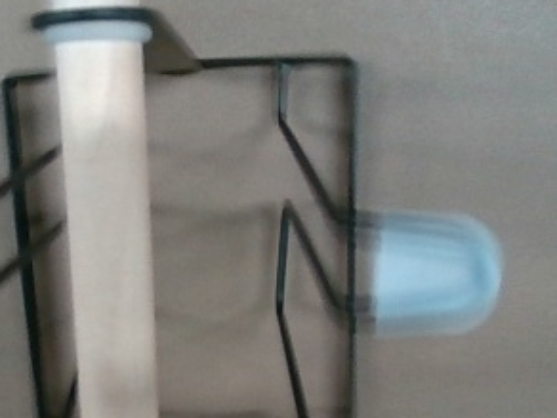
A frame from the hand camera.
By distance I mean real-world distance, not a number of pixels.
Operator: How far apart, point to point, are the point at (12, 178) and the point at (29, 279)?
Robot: Approx. 41 millimeters.
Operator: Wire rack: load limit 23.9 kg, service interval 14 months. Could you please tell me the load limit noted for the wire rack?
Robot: 23.9 kg
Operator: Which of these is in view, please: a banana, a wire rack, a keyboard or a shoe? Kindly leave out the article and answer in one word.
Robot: Rack
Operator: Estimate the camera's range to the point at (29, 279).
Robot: Approx. 289 millimeters.
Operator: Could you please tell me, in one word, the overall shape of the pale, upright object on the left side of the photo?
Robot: Cylindrical
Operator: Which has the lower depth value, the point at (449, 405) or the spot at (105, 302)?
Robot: The spot at (105, 302).
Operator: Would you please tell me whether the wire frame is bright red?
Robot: No, the wire frame is black.
